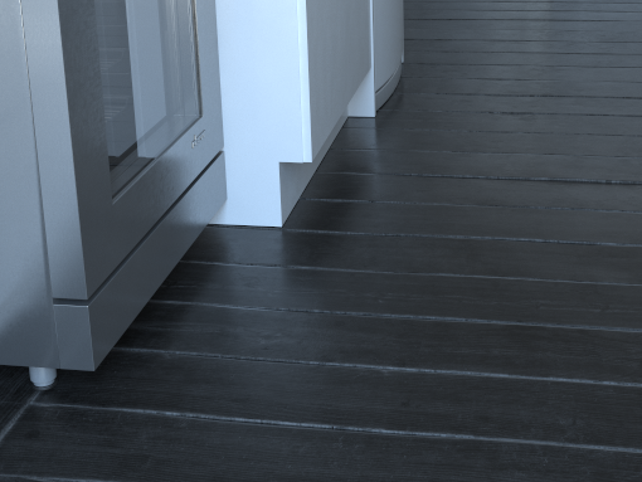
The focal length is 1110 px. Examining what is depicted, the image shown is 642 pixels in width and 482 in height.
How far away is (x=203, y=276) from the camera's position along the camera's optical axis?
6.92ft

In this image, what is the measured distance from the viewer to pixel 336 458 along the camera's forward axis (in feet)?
5.12

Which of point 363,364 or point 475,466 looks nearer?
point 475,466

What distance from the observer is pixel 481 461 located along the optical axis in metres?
1.54

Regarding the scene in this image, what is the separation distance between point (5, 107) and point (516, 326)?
0.90 metres

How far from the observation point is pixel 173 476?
5.03 feet

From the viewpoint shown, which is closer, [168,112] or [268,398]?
[268,398]

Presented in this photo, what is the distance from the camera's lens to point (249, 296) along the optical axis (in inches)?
79.7

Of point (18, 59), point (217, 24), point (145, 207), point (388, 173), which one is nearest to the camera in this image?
point (18, 59)

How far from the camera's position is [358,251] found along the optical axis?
220cm

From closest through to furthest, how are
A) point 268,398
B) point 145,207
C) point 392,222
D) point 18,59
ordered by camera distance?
point 18,59
point 268,398
point 145,207
point 392,222

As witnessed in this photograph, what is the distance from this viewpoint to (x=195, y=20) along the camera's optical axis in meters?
2.04

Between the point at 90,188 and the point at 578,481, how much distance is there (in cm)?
78

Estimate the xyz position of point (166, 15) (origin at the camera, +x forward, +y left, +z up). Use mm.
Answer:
(1891, 267, 388)

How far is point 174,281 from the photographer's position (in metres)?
2.09

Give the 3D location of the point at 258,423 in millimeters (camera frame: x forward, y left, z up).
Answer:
(1653, 89, -259)

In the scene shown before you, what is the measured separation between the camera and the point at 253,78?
2.20 m

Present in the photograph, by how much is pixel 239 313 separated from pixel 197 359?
163 mm

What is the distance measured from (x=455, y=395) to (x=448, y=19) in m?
2.69

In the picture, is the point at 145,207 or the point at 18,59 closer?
the point at 18,59

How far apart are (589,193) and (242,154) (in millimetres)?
771

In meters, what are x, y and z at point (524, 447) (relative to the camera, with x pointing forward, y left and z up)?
(1.56, -0.28, -0.28)

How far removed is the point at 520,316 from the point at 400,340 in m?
0.22
